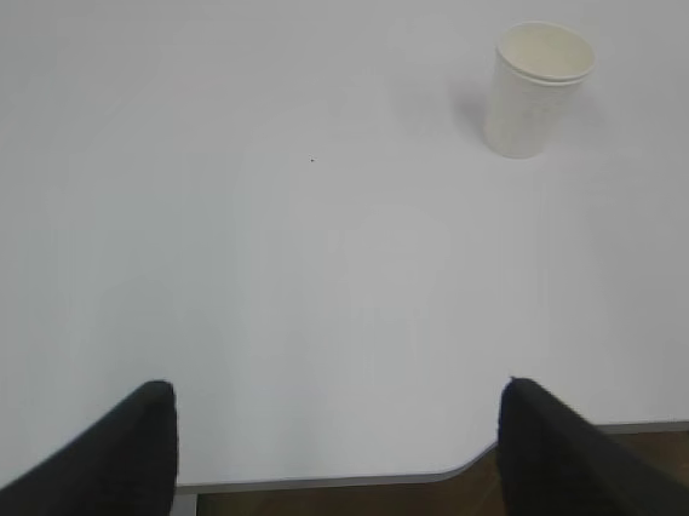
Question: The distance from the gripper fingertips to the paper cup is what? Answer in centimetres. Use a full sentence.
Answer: The paper cup lies roughly 43.8 cm from the fingertips.

